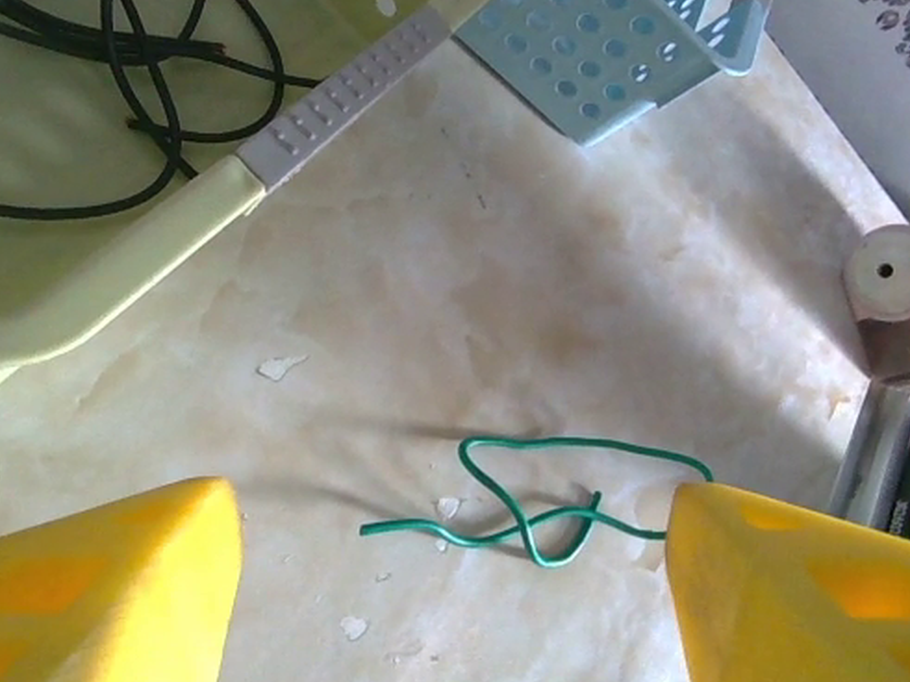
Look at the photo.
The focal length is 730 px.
(1) how far is the blue basket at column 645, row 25 off the gripper centerline, left or right? A rough figure will do. Answer in a sentence.
Solution: Relative to the jaws, the side-to-side position of the blue basket is 7 cm right.
(2) By how much should the gripper move forward to bring its tips level with the blue basket? A rough figure will do. Answer in a sentence.
Solution: In the pointing direction, the distance still to close between the jaws and the blue basket is 22 cm.
(3) camera image wise should i go up or down to be aiming at the blue basket
Answer in a sentence.
Solution: From the wrist cam's viewpoint, getting the tool on the blue basket means going up.
